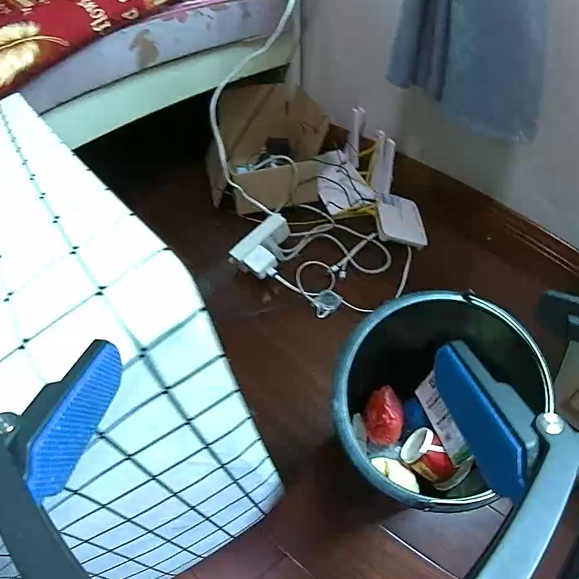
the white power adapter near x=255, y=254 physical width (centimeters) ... 8.1
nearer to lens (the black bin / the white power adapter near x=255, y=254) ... black bin
